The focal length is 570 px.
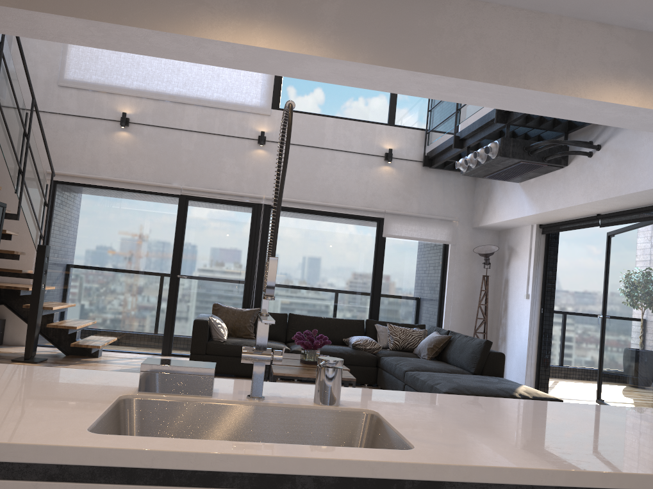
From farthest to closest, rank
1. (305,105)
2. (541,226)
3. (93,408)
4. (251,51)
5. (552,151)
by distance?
(305,105)
(541,226)
(552,151)
(251,51)
(93,408)

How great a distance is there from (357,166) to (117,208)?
10.3 feet

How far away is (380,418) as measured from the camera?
5.13 ft

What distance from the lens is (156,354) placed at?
279 inches

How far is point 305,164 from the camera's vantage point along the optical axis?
24.6 feet

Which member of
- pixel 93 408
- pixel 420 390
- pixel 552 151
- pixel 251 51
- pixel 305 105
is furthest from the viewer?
pixel 305 105

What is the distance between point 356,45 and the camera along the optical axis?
297 cm

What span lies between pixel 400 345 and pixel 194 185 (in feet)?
10.7

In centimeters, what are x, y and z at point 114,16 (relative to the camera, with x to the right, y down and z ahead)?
(-103, -111, 278)

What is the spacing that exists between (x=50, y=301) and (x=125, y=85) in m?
2.84

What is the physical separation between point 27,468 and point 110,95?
6.88 m

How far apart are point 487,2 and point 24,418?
2.96 m

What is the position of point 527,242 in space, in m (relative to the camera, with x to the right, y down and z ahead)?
(2.50, -0.03, 7.05)

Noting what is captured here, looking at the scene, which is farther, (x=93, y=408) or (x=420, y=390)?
(x=420, y=390)

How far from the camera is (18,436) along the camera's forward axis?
3.51ft

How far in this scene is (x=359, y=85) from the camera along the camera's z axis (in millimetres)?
3293

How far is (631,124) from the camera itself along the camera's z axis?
351cm

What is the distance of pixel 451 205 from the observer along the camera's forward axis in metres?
7.78

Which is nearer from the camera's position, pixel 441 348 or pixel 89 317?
pixel 441 348

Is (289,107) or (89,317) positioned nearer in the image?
(289,107)

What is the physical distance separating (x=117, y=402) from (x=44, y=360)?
509cm

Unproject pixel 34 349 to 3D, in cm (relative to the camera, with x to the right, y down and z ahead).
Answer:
(-301, 109, 585)

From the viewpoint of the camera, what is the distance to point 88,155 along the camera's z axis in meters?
7.07
